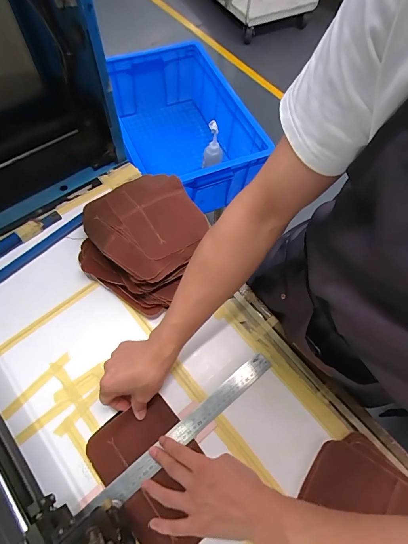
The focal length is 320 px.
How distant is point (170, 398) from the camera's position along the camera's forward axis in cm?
49.8

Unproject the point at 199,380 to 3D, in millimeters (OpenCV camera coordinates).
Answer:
(-7, 175, 513)

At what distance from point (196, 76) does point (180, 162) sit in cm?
28.3

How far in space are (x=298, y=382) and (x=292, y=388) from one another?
1.4cm

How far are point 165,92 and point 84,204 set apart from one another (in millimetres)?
638

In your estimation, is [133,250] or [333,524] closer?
[333,524]

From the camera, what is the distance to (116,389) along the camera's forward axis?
1.397 feet

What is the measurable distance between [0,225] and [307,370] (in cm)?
61.5

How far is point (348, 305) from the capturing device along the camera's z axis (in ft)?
1.108

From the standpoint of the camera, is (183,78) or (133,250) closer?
(133,250)

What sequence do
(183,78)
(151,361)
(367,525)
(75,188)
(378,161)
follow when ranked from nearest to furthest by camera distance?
(378,161) → (367,525) → (151,361) → (75,188) → (183,78)

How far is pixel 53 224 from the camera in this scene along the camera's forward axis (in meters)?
0.613

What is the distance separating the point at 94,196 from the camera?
64.9cm

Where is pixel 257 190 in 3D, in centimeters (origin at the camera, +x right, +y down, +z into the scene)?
(5.9, -8.9, 34.9)

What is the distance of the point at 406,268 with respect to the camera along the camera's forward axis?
24.5cm

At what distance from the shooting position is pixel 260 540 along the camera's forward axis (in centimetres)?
35.1

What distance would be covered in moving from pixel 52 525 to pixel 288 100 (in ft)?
1.564

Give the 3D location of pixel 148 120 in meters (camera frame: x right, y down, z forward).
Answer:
(-0.188, -0.511, 1.072)

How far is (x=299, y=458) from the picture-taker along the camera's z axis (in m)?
0.472

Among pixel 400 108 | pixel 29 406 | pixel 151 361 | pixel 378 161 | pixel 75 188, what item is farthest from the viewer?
pixel 75 188

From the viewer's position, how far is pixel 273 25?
2034 mm

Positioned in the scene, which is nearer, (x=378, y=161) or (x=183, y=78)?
(x=378, y=161)

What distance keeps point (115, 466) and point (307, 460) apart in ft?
0.922
